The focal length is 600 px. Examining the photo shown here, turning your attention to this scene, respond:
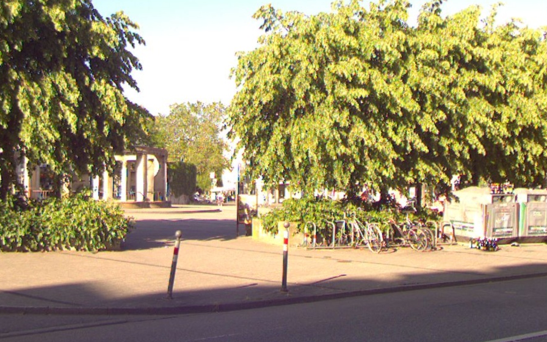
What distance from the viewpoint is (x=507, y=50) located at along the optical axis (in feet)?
64.3

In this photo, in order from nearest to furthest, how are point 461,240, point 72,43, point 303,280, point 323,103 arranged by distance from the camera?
1. point 303,280
2. point 72,43
3. point 323,103
4. point 461,240

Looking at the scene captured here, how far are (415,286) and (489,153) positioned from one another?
11104mm

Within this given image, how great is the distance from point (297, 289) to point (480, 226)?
983 centimetres

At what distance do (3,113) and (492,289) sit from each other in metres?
12.2

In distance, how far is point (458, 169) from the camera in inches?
835

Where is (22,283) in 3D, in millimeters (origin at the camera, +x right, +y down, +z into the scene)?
(-3868, 1660, 8840)

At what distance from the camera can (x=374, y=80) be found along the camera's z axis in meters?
16.0

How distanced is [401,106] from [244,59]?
4764 mm

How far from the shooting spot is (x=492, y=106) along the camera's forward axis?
19154mm

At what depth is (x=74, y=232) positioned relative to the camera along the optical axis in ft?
44.2

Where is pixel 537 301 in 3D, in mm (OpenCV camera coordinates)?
(3638, 1758, 8844)

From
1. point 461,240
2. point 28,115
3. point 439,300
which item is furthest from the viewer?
point 461,240

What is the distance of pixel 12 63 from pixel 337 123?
8.20 meters

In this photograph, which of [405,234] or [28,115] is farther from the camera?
[405,234]

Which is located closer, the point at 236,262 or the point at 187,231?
the point at 236,262

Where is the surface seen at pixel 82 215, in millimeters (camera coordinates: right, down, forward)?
(-4415, 993, 13482)

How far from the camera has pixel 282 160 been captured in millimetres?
16712

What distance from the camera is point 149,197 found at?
3466 centimetres

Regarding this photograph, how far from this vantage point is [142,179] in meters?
34.3

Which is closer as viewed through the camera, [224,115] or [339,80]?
[339,80]

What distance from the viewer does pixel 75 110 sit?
13421mm

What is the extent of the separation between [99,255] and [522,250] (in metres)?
10.6
